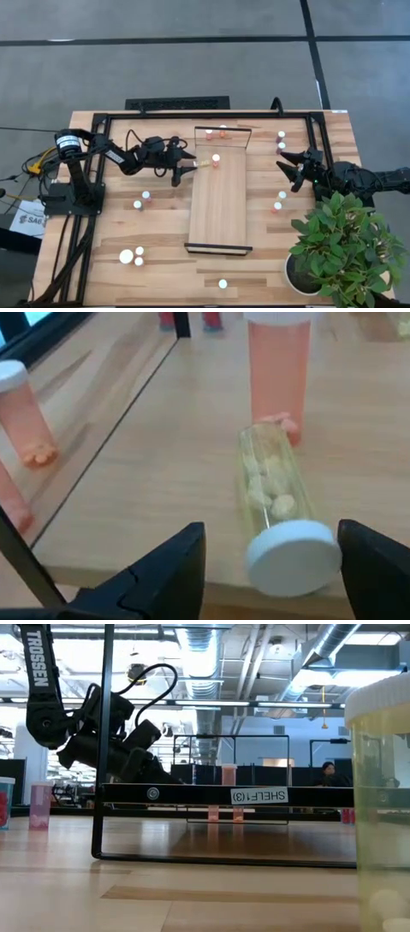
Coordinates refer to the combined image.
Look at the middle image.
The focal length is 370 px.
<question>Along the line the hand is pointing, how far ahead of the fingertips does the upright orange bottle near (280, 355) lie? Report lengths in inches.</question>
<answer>It's 1.8 in.</answer>
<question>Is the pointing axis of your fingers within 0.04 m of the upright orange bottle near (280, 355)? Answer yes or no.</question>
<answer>No</answer>
